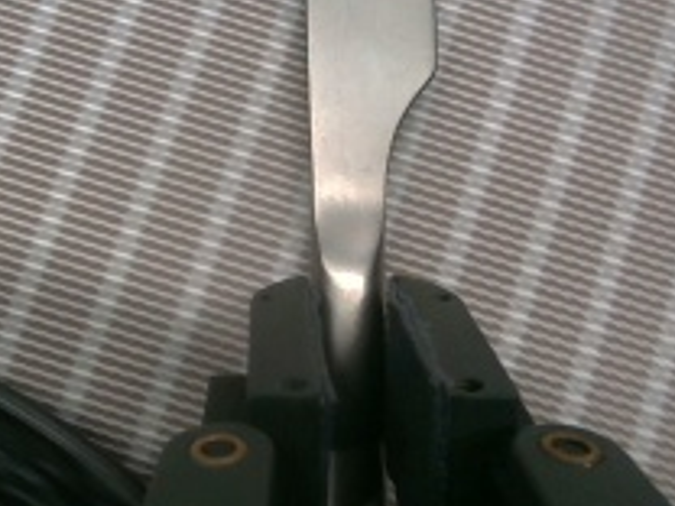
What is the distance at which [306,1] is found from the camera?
0.358 feet

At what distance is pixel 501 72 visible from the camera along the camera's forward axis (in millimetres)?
123

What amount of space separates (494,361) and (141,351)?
0.187ft

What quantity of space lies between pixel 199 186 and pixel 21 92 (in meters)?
0.033

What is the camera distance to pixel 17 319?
0.107m

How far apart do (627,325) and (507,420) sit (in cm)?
5.4

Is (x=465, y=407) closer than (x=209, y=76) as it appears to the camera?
Yes

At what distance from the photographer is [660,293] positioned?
0.394ft

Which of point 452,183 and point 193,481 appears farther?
point 452,183

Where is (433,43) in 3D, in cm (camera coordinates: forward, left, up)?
(11.2, -1.4, 3.2)

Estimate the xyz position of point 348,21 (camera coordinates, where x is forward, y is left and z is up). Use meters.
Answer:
(0.098, -0.001, 0.031)

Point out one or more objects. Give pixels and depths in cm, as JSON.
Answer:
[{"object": "silver table knife", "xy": [368, 53], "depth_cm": 9.8}, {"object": "striped placemat", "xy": [1, 118], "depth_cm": 11.2}]

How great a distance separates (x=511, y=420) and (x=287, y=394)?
0.023 meters

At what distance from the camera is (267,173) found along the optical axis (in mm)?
116

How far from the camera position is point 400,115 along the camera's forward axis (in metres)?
0.102

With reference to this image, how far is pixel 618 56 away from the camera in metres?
0.126

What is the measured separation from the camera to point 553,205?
120mm
